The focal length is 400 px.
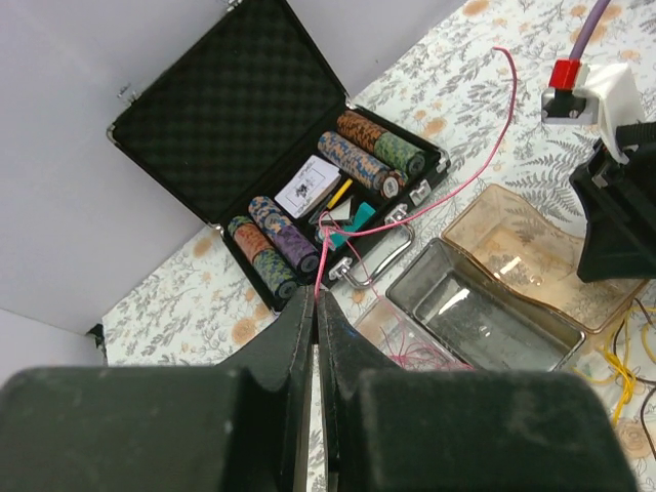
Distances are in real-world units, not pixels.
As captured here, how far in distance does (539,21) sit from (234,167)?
497 millimetres

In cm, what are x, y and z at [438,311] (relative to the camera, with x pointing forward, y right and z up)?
(44.2, 13.0, -6.7)

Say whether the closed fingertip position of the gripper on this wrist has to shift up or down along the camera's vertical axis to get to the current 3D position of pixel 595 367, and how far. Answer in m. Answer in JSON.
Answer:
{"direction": "down", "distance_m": 0.086}

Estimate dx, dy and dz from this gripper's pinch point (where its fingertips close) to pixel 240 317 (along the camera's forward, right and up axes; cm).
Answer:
(42.7, -11.3, -7.9)

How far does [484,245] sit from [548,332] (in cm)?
11.7

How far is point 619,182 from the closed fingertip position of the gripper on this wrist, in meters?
0.245

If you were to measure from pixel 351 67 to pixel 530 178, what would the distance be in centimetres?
36.5

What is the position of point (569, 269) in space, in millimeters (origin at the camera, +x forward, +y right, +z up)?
(398, 249, -19)

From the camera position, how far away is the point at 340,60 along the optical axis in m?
0.664

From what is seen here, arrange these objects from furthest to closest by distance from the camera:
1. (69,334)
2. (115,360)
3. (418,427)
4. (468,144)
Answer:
(69,334) → (115,360) → (468,144) → (418,427)

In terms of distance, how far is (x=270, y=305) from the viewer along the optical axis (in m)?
0.512

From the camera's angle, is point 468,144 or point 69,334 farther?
point 69,334

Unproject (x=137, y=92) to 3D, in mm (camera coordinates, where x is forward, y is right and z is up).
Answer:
(537, -245, 212)

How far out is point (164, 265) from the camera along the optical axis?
722 millimetres

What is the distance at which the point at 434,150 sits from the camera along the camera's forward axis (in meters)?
0.509

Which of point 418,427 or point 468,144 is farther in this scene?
point 468,144

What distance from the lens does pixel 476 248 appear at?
0.454 m

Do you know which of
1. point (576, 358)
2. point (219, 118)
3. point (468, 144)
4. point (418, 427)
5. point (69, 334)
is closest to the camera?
point (418, 427)

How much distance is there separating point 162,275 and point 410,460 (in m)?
0.740

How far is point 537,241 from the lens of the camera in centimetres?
42.7

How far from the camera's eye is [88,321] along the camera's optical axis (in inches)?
29.00

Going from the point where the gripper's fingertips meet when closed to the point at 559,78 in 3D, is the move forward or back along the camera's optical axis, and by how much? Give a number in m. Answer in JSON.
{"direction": "forward", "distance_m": 0.123}

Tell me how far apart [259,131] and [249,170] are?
6.2 centimetres

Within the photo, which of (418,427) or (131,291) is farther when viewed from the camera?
(131,291)

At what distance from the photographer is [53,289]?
66.8cm

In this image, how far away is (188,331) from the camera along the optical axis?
0.612 metres

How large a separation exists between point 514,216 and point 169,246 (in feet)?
1.838
